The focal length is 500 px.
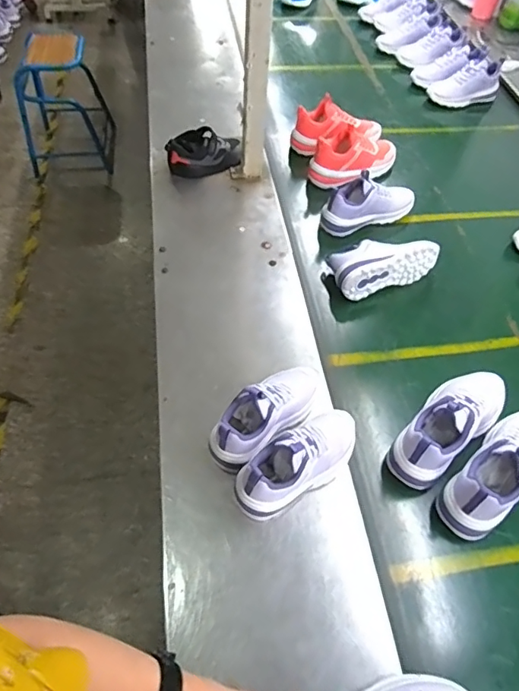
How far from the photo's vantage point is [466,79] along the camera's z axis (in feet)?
4.606

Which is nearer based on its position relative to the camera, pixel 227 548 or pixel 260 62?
pixel 227 548

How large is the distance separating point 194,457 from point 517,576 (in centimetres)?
48.5

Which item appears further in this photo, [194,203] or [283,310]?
[194,203]

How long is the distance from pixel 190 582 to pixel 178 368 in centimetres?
32.9

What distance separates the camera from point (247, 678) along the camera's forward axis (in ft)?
1.897

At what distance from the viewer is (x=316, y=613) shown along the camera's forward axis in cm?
61.6

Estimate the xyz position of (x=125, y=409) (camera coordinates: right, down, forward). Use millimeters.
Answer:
(-444, 213, 1676)

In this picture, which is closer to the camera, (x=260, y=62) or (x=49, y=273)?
(x=260, y=62)

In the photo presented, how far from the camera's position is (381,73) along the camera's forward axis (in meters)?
1.576

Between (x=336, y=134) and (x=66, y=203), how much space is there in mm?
1443

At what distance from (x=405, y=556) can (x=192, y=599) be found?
29.5 cm

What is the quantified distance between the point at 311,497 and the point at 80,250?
164.8cm

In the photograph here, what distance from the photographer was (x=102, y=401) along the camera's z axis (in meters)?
1.715

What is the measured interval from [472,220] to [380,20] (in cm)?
105.7

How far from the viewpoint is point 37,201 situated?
2.201 metres

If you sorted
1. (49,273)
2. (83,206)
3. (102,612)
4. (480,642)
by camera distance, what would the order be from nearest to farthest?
1. (480,642)
2. (102,612)
3. (49,273)
4. (83,206)

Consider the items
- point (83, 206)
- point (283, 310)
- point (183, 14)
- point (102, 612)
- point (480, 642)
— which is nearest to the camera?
point (480, 642)

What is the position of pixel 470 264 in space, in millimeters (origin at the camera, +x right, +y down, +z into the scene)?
(460, -176, 1069)

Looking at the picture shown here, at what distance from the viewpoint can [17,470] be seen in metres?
1.485

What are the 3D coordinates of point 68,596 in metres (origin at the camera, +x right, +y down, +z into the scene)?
(-0.500, 0.657, 1.328)

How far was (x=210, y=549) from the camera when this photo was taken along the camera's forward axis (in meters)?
0.667

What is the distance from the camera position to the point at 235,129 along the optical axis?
1301 millimetres
